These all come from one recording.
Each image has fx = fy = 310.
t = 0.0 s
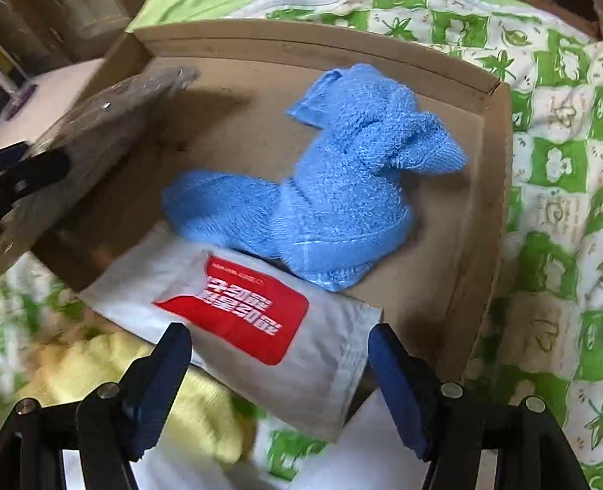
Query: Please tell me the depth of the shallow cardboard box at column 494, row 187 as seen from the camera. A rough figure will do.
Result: 137 mm
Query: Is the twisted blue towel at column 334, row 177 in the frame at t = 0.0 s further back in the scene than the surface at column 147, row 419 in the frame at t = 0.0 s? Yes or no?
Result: yes
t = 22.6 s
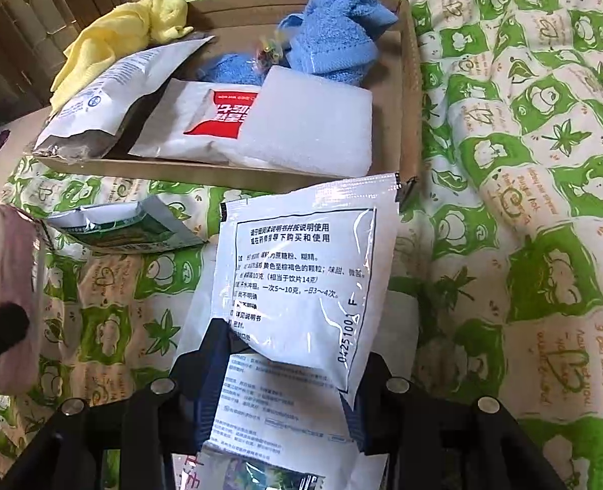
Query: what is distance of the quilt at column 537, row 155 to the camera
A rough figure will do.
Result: 126 mm
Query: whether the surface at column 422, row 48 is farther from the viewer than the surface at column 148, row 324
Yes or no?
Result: yes
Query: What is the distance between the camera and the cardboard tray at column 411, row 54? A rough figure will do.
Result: 179 mm
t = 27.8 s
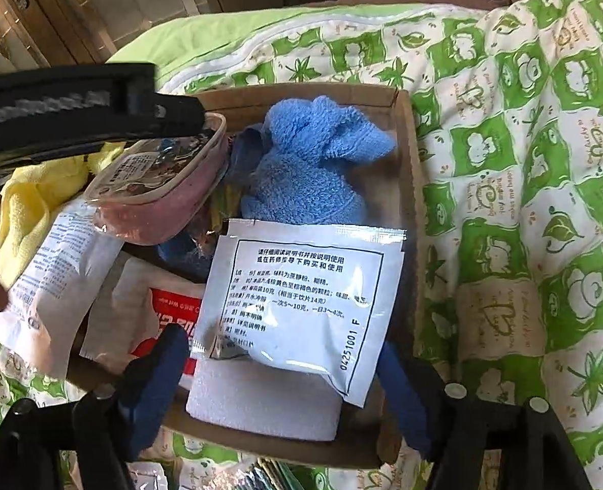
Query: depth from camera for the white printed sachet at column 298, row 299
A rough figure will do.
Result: 128 mm
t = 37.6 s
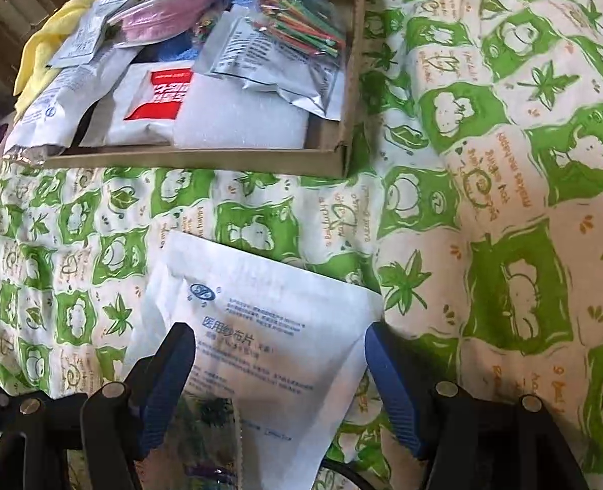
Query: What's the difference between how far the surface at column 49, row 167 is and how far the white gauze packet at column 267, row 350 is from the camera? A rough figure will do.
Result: 73 mm
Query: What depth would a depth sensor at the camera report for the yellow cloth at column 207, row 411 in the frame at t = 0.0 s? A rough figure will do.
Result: 128 mm
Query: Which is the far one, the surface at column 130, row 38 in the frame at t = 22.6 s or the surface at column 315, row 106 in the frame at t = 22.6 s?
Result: the surface at column 130, row 38 in the frame at t = 22.6 s
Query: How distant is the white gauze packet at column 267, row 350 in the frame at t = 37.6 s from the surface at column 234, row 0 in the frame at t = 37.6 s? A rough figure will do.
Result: 211 mm
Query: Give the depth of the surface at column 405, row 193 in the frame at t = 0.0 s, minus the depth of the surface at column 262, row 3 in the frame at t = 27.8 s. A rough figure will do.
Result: -551 mm
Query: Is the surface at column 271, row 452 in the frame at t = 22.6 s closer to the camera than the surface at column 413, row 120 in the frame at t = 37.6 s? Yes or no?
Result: yes
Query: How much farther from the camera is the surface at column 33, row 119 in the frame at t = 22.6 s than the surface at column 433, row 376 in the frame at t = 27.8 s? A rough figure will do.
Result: 1175 mm
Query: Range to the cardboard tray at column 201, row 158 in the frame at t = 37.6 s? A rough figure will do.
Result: 154 mm
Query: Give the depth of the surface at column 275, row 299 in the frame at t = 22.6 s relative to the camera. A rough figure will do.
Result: 106 mm
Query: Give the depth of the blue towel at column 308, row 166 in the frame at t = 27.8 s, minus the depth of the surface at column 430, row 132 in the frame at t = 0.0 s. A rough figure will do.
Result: 23 mm
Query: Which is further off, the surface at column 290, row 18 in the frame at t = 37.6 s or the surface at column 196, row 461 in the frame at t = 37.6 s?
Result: the surface at column 290, row 18 in the frame at t = 37.6 s
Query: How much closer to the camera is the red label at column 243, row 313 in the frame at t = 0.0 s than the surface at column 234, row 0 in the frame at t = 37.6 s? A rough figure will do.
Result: 27 mm
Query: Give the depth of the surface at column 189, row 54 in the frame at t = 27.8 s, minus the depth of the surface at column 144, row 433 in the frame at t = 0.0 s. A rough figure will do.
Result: 201 mm
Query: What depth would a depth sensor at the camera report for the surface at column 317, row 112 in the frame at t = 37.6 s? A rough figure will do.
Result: 150 mm
